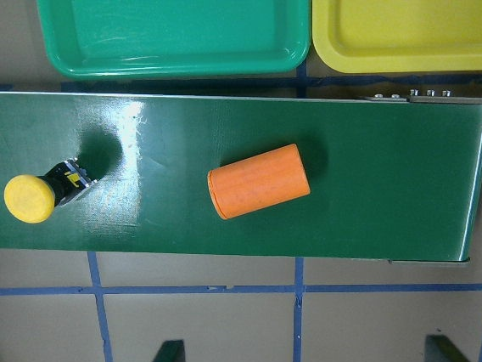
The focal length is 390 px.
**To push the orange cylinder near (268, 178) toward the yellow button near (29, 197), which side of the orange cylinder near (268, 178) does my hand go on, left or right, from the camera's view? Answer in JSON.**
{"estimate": "right"}

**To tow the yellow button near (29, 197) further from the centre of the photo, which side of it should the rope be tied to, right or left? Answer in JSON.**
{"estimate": "left"}

